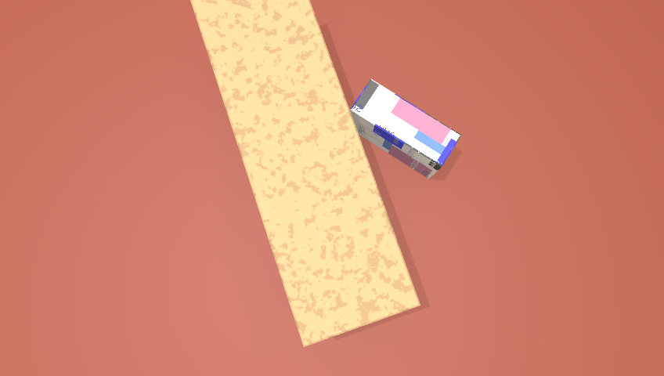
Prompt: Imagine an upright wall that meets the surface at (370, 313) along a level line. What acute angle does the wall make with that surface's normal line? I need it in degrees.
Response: Roughly 0°

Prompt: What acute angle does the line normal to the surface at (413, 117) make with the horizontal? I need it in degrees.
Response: Roughly 90°

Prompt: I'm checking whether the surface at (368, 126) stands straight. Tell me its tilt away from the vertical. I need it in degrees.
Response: Roughly 0°

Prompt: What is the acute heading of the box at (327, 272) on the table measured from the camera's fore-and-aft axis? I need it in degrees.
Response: Roughly 17°

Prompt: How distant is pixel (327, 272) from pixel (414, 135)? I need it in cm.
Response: Roughly 9 cm

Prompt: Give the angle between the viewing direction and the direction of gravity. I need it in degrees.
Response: Roughly 9°

